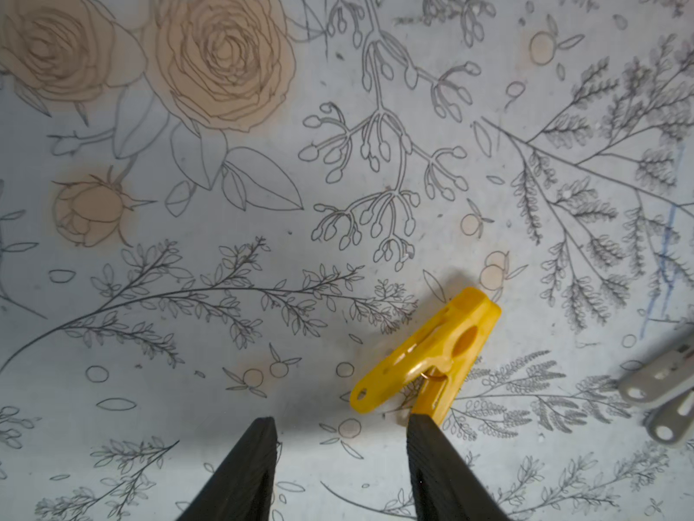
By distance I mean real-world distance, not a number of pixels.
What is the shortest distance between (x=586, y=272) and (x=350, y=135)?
9.7cm

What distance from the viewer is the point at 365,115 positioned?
0.09 metres

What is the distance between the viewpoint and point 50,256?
3.17 inches

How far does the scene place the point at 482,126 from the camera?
3.70 inches

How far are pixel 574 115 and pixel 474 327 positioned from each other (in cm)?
7.2

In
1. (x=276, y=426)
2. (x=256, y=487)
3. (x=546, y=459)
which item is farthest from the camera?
(x=546, y=459)

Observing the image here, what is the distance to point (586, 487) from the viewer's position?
130 mm

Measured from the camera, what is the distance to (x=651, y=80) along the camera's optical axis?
100mm

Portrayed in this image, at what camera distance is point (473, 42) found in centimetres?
8.9

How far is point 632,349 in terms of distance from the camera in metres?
0.12

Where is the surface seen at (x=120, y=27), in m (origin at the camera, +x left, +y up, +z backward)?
(0.059, 0.057, -0.074)

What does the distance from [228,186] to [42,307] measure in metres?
0.07

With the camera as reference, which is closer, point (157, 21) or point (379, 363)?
point (157, 21)

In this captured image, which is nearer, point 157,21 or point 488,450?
point 157,21

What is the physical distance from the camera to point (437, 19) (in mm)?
86

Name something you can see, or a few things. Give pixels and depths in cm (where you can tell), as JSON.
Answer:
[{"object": "grey clothespin", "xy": [682, 379]}, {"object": "single yellow clothespin", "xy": [435, 351], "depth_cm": 9.4}]

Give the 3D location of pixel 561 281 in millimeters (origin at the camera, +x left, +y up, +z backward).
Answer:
(-77, -7, -109)

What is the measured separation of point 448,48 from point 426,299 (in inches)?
2.86
